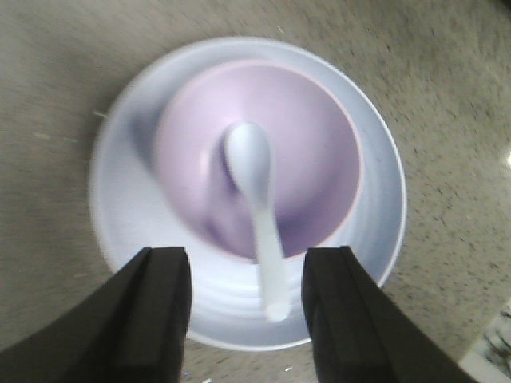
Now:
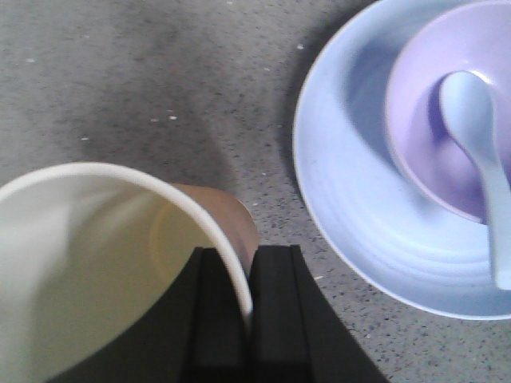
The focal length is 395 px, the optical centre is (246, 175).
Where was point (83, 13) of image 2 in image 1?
out of view
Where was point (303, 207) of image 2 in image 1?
hidden
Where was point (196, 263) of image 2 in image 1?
on the gripper
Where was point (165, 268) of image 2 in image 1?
out of view
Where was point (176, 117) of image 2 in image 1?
out of view
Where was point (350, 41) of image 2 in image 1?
[138, 112]
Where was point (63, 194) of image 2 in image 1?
out of view
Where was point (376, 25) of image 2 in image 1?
[160, 94]
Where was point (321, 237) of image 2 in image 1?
hidden
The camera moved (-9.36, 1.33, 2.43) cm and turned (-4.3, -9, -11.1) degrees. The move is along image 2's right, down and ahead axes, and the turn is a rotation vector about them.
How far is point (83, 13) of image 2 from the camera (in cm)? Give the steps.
In image 1: out of view, so can't triangulate
Estimated depth: about 32.0 cm
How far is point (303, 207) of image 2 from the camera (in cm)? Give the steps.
In image 1: hidden, so can't triangulate
Estimated depth: about 28.4 cm
